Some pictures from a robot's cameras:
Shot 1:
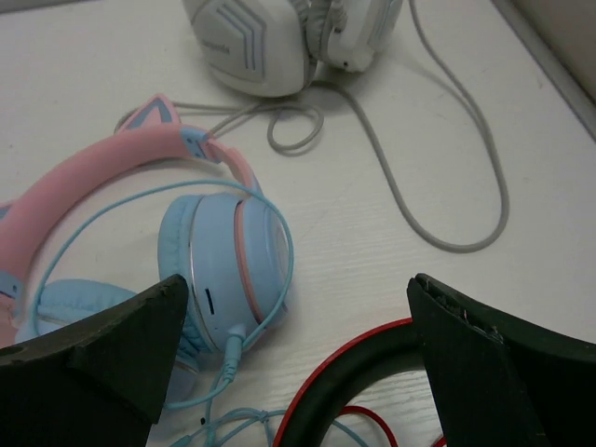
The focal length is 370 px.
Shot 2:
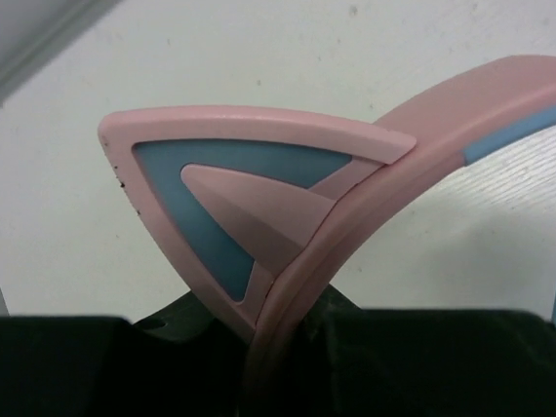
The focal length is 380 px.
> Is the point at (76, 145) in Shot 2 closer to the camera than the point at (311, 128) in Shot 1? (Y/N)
N
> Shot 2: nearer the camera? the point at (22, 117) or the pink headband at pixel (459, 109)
the pink headband at pixel (459, 109)
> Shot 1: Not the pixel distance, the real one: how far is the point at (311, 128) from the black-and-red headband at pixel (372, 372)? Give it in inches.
8 in
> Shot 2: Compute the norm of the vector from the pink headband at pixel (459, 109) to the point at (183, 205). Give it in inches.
2 in
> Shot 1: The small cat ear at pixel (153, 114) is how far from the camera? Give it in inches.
11 in
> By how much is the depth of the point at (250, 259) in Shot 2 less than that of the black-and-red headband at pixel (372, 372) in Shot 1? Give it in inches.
4 in
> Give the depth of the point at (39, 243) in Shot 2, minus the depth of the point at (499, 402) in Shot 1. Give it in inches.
13 in
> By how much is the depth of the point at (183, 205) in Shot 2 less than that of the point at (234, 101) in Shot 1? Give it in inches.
10 in
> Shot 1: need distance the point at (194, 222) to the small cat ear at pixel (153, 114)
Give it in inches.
6 in
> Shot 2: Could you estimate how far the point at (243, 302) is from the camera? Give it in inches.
3 in
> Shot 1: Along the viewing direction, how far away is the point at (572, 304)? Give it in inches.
8 in
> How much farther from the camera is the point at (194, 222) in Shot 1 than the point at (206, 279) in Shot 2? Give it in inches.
4 in
